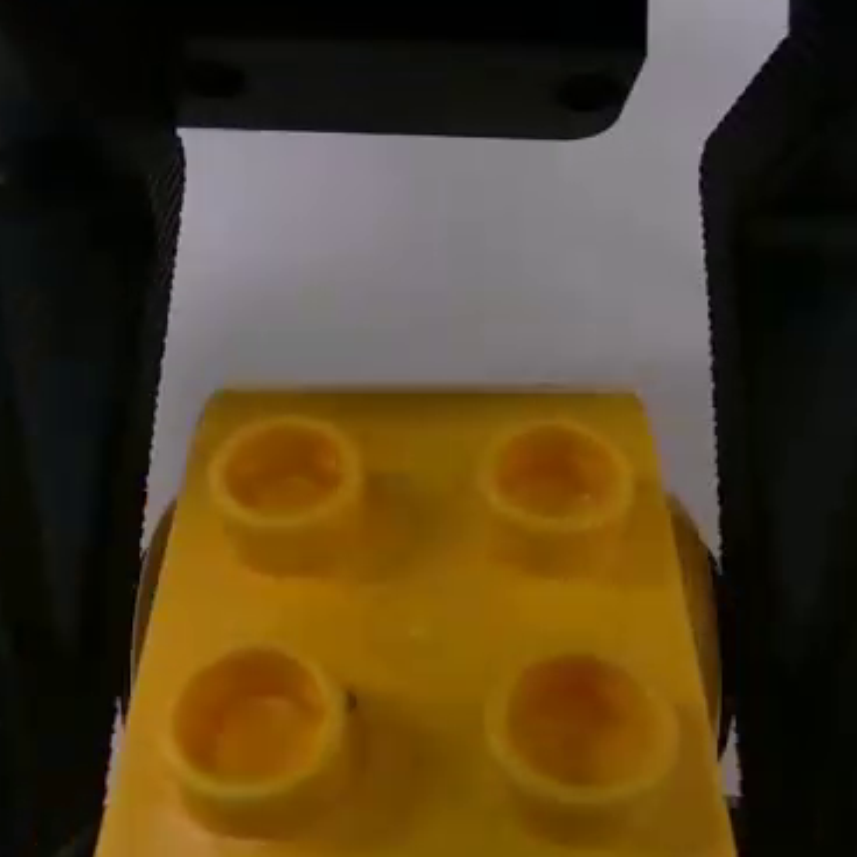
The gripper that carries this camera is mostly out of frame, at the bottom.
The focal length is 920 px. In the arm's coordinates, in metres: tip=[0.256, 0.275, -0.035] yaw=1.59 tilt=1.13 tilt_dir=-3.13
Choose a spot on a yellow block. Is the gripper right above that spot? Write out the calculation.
Yellow block: at (418, 830)
Going straight down, the gripper lands at: (419, 855)
Offset right in the image ~ 0.001 m
Offset up in the image ~ -0.013 m (measured in the arm's xy plane; from this camera angle, the point appears above the landing spot)
Image right, in the arm's axes = (cos(yaw), sin(yaw)) = (cos(1.59), sin(1.59)) = (-0.019, 1.000)
Image up, in the arm's axes = (-sin(yaw), cos(yaw)) = (-1.000, -0.019)
Move = offset right * image right + offset up * image up = 0.001 * (-0.019, 1.000) + (-0.013) * (-1.000, -0.019) = (0.013, 0.001) m
Target = tip + move = (0.256, 0.275) + (0.013, 0.001) = (0.269, 0.276) m
Distance to move = sqrt(0.013**2 + 0.001**2) = 0.013 m
Lined up (within 0.02 m)? 0.013 < 0.02, so yes
